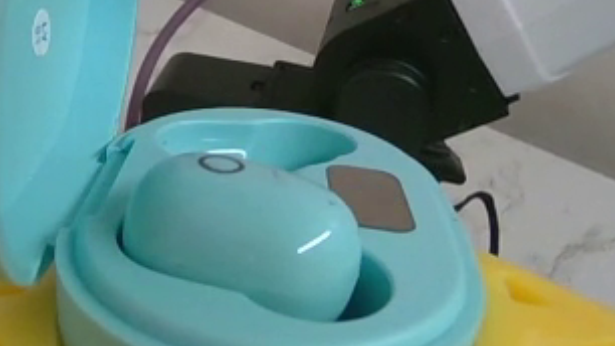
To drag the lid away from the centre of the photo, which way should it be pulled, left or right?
left
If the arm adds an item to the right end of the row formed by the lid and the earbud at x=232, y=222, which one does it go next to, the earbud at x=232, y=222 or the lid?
the earbud
